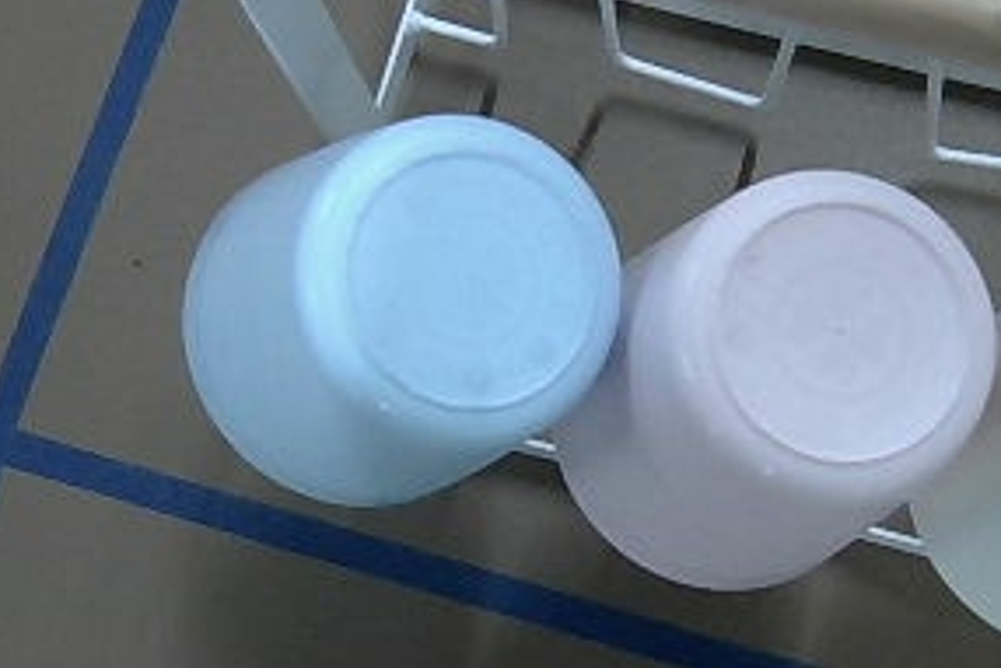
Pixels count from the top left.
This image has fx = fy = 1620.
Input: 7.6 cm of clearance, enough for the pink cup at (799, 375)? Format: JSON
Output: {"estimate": true}
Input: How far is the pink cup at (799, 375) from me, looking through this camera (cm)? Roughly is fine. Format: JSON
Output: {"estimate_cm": 26}
